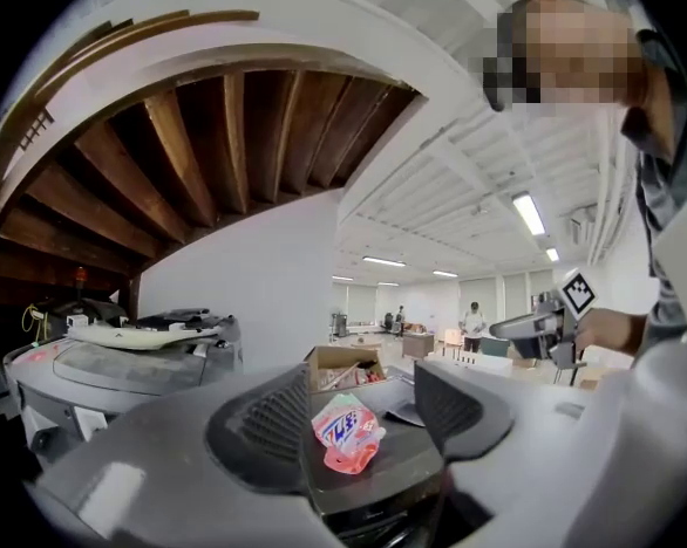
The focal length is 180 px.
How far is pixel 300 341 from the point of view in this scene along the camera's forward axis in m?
1.57

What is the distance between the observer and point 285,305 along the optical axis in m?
1.54

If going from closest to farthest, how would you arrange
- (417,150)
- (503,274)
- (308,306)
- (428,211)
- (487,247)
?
1. (417,150)
2. (308,306)
3. (428,211)
4. (487,247)
5. (503,274)

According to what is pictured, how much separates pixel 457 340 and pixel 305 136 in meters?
6.18

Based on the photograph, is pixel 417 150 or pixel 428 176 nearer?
pixel 417 150

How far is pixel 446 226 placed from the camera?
2.70 meters

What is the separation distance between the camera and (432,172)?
159.3 cm

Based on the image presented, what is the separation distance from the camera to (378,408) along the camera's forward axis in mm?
568

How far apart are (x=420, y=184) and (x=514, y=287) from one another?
5.03m

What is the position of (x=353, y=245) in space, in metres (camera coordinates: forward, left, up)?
(4.020, -0.226, 0.665)

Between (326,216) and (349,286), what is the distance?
4093mm

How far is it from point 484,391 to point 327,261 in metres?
1.76

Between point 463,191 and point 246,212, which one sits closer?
point 246,212

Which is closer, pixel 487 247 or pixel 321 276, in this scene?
pixel 321 276

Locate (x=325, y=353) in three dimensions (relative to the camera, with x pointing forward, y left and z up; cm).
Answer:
(117.2, 13.3, -55.4)

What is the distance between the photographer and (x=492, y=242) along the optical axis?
2932 millimetres

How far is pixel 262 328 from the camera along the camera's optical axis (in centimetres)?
141.9

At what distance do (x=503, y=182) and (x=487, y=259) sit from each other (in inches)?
128.72

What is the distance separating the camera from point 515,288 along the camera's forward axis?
155.36 inches

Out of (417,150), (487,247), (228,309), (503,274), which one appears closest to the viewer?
(417,150)

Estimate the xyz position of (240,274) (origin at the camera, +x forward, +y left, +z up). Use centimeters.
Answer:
(138.7, 86.2, -0.2)

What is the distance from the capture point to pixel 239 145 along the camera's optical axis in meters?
0.77

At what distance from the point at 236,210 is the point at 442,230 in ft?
10.14
